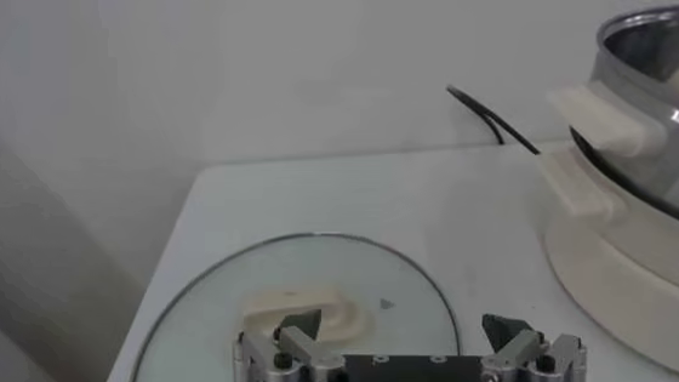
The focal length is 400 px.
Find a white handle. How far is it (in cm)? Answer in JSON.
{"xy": [620, 131], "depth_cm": 25.7}
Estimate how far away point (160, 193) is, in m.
0.59
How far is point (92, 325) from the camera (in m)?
0.75
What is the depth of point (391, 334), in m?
0.36
